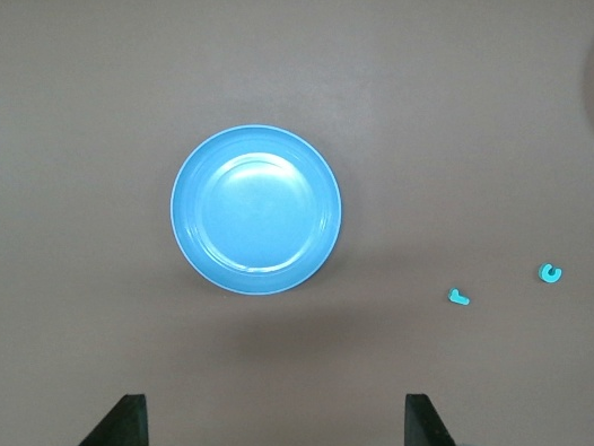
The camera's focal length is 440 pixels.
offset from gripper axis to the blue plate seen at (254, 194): 50 mm to the left, then 83 mm up
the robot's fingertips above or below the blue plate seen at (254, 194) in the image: below
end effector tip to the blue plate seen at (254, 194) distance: 380 mm
